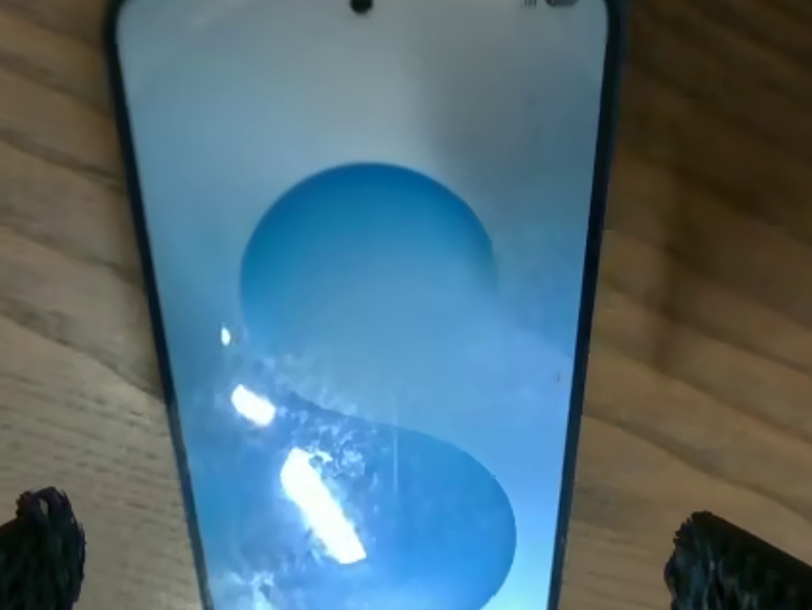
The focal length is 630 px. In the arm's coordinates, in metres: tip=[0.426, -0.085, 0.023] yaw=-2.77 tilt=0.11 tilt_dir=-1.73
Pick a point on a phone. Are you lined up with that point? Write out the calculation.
Phone: at (367, 124)
Spot straight below the gripper: (363, 473)
Error right in the image ≈ 0.000 m
Error up in the image ≈ 0.061 m
Image right, in the arm's axes = (cos(yaw), sin(yaw)) = (cos(-2.77), sin(-2.77)) = (-0.932, -0.363)
Image up, in the arm's axes = (-sin(yaw), cos(yaw)) = (0.363, -0.932)
Move = error right · image right + error up · image up = 0.000 · (-0.932, -0.363) + 0.061 · (0.363, -0.932) = (0.022, -0.057) m
New position = tip + move = (0.426, -0.085) + (0.022, -0.057) = (0.448, -0.142) m
Length of the move = √(0.022² + (-0.057)²) = 0.061 m
Lined up (within 0.02 m)? 0.061 ≥ 0.02, so no
